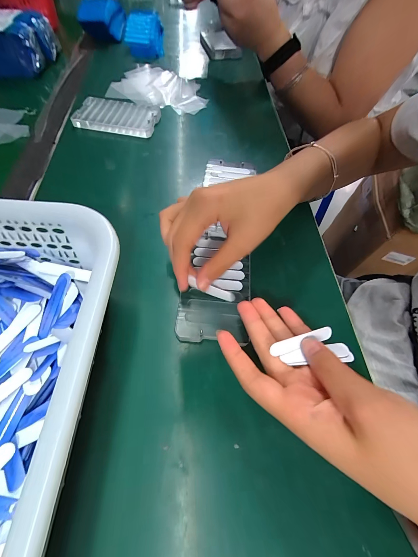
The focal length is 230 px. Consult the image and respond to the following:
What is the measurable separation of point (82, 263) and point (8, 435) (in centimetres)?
13.1

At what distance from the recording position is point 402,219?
2.045 ft

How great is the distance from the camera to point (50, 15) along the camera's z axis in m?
0.50

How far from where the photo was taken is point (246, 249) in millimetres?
193

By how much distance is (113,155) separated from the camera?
34.1cm

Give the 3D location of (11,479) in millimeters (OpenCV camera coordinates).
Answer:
(-118, 120, 137)

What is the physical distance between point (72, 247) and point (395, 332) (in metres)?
0.38

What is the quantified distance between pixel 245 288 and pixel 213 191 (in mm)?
98

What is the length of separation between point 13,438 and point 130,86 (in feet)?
1.72

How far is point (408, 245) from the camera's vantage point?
65.9 cm

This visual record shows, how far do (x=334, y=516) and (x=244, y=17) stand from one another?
62.5cm

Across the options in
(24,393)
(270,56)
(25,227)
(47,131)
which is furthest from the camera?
(270,56)

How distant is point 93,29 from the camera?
48.7cm

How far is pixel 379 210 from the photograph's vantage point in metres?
0.66

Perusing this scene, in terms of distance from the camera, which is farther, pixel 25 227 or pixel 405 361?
pixel 405 361

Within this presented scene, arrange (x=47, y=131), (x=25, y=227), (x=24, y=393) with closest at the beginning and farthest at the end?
1. (x=24, y=393)
2. (x=25, y=227)
3. (x=47, y=131)

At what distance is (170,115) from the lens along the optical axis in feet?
1.25

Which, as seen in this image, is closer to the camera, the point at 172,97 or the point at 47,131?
the point at 47,131

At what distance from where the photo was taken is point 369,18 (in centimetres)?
36.4

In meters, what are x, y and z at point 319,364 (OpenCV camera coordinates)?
(0.071, 0.055, 0.147)

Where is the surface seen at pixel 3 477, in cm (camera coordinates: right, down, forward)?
(-12.4, 12.0, 13.8)

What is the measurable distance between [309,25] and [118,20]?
1.364 ft

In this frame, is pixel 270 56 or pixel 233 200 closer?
pixel 233 200
